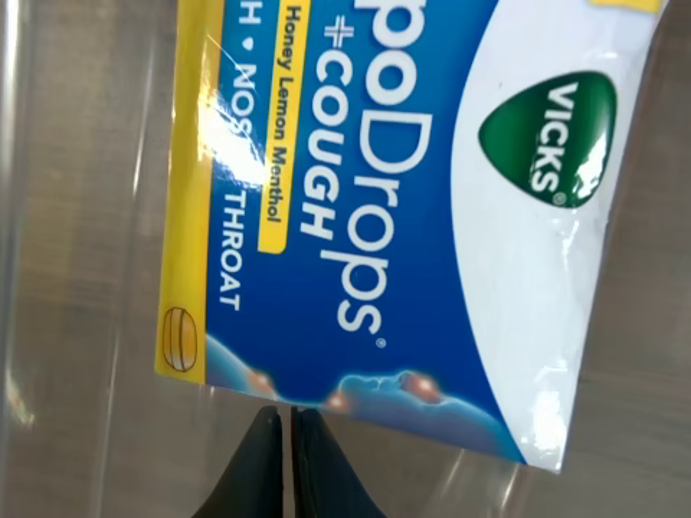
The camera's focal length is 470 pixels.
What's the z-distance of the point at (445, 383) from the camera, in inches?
3.3 inches
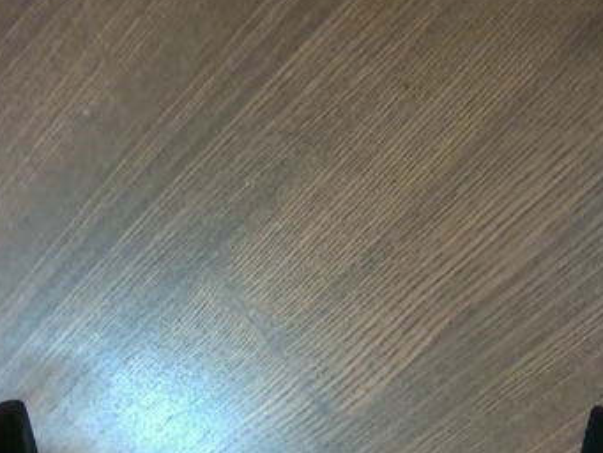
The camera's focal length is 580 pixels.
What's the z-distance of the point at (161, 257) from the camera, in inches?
11.8 inches
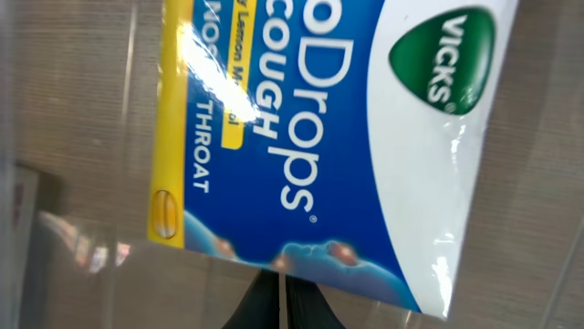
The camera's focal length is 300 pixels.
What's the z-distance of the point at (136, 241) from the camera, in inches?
6.8 inches
